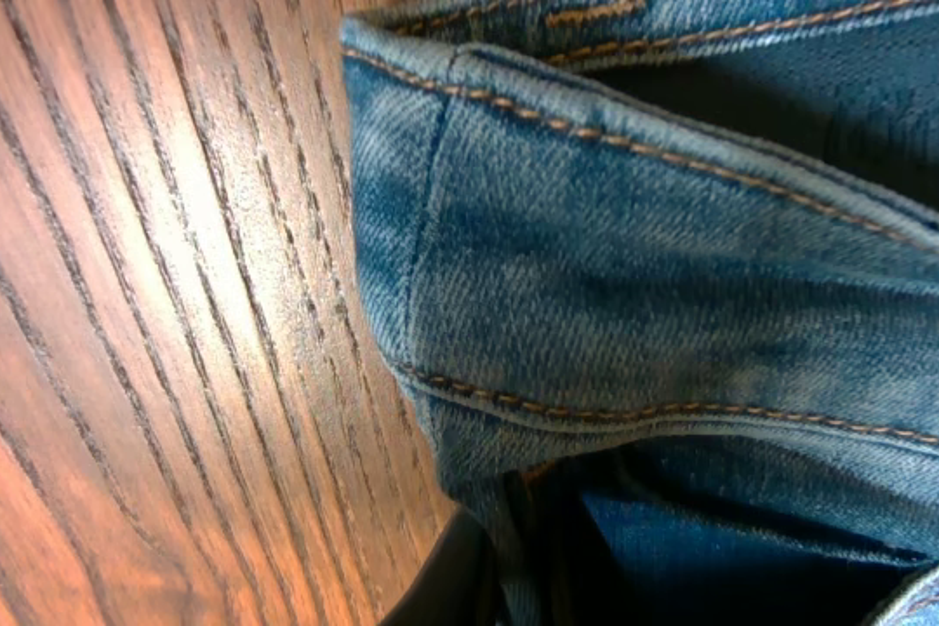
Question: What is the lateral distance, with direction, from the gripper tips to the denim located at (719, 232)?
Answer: right 25 millimetres

